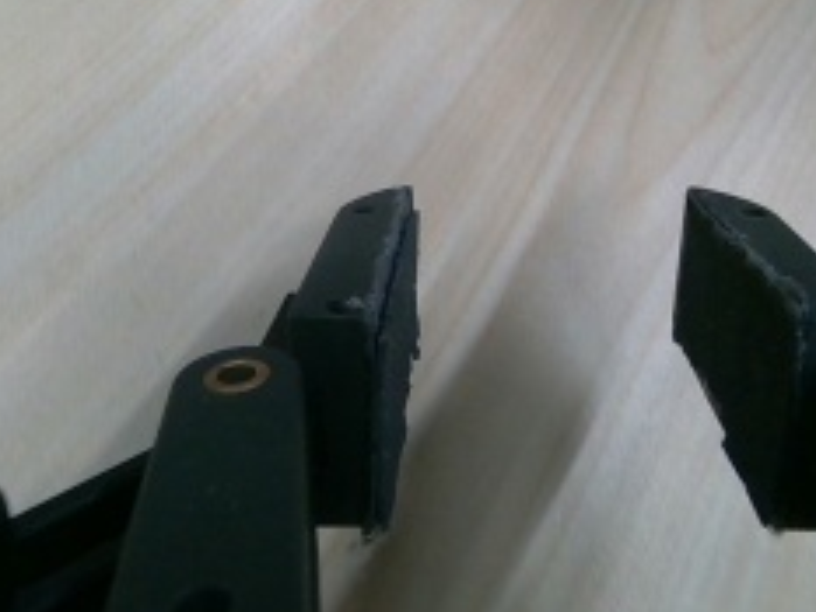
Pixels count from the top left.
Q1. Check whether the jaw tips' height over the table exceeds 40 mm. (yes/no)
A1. No

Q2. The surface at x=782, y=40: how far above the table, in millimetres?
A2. 0 mm

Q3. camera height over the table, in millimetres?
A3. 118 mm

